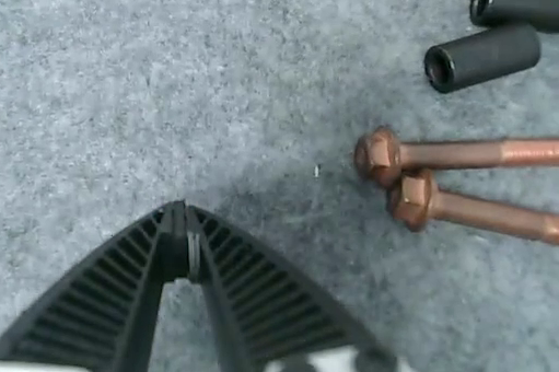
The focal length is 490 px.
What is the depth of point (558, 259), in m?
0.16
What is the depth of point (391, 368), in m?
0.07
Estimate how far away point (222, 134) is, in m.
0.18
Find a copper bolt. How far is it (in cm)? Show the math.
Position in the image: (418, 201)
Opposite edges: (387, 197), (551, 213)
Size in pixels = √((551 − 387)² + (213 − 197)²) = 165 px
Actual size ≈ 5.0 cm
Distance = focal length × actual size / size in pixels = 490 × 5.0 / 165 = 14.8 cm
